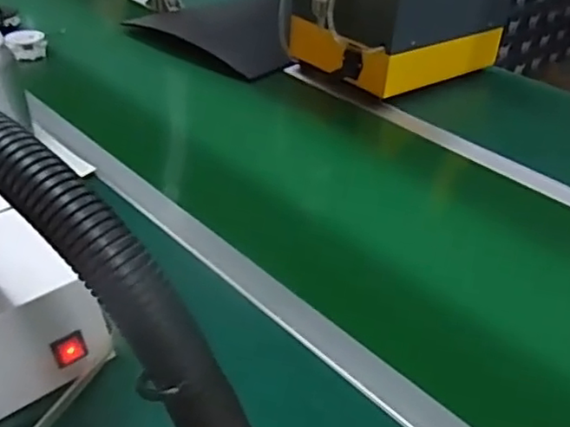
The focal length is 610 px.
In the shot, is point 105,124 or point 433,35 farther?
point 105,124

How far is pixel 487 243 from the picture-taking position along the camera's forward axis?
1047mm

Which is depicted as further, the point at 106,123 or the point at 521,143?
the point at 106,123

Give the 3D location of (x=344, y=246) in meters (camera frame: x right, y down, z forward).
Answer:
(0.116, 0.063, 1.145)

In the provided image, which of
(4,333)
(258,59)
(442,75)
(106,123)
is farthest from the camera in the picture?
(106,123)

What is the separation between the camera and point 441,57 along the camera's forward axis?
41.16 inches

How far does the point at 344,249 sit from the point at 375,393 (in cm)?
62.7

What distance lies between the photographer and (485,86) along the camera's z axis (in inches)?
42.07

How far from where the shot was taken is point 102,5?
2423mm

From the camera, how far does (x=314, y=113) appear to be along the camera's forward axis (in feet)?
3.629

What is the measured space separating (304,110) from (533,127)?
1.322ft

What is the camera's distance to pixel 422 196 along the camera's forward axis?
1069 millimetres

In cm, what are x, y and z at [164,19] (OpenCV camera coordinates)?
(-24.9, -40.6, 131.7)

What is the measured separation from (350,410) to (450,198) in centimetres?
62.6

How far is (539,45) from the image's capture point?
2.647 metres

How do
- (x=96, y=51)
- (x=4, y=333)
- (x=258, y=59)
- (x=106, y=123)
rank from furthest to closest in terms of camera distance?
(x=96, y=51), (x=106, y=123), (x=258, y=59), (x=4, y=333)

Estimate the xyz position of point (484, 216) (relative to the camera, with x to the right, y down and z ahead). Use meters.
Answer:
(0.352, 0.007, 1.045)

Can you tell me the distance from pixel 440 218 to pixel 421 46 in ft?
0.983

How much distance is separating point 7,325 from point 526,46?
2.614 m

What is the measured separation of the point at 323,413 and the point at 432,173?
2.105 ft

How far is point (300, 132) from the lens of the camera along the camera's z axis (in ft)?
3.770

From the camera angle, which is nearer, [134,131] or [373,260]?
[373,260]

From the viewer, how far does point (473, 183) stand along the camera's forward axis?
104.2cm
